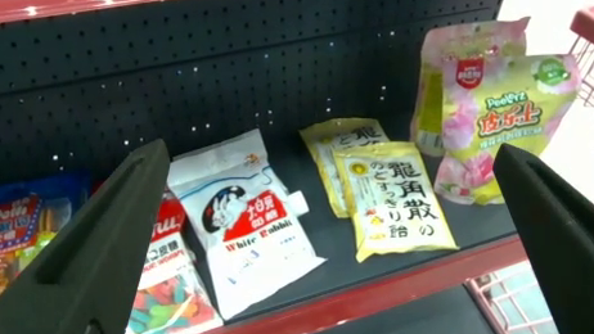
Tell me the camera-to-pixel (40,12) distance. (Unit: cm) 18.8 centimeters
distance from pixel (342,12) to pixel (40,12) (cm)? 46.9 centimeters
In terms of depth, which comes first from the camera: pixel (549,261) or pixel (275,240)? pixel (549,261)
